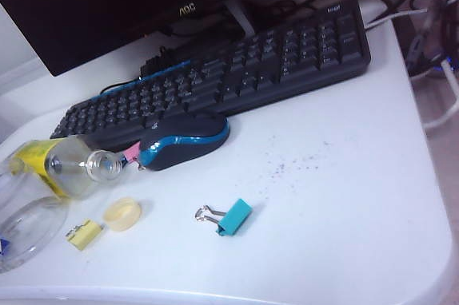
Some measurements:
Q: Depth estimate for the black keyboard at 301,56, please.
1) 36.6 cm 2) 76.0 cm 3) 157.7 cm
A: 1
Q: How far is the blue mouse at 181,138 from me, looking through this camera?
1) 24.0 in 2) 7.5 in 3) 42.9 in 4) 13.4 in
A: 4
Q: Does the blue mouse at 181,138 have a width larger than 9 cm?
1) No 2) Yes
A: 1
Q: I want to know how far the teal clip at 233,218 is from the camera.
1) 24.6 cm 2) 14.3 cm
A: 1
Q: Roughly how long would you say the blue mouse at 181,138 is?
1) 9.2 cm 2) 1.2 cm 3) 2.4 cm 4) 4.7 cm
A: 1
